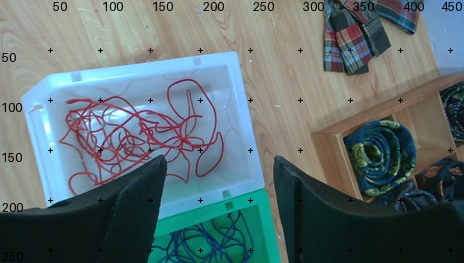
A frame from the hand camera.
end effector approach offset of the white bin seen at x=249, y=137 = 0.045 m.
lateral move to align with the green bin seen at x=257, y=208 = 0.030 m to the right.
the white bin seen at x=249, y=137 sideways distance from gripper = 0.023 m to the right.
